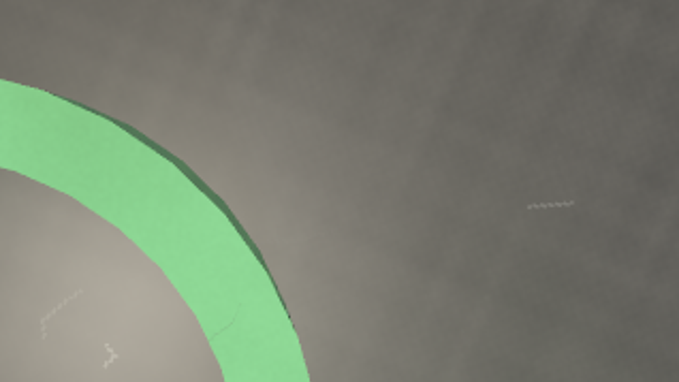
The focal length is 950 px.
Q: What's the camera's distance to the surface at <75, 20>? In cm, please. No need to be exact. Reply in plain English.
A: The distance from the camera to the surface at <75, 20> is 13 cm.
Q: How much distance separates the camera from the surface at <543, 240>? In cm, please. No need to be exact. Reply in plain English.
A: The distance between the lens and the surface at <543, 240> is 14 cm.
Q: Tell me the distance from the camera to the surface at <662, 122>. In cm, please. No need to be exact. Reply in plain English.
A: The distance from the camera to the surface at <662, 122> comes out to 14 cm.
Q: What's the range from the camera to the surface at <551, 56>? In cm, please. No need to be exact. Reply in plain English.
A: From the look of it, the surface at <551, 56> is 14 cm from the camera.
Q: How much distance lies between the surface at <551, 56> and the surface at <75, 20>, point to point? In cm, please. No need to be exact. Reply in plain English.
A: Taking depth into account, the surface at <551, 56> and the surface at <75, 20> are 7 cm apart.
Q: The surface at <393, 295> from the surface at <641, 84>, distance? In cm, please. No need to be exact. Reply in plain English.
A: The actual distance between the surface at <393, 295> and the surface at <641, 84> is close to 4 cm.
